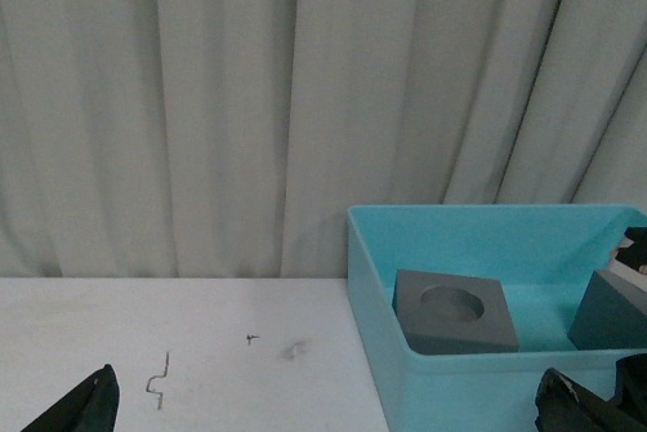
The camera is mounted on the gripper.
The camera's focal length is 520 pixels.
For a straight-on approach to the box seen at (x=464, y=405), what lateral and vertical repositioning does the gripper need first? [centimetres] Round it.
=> right by 13 centimetres / down by 20 centimetres
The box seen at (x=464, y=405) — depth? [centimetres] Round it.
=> 37 centimetres
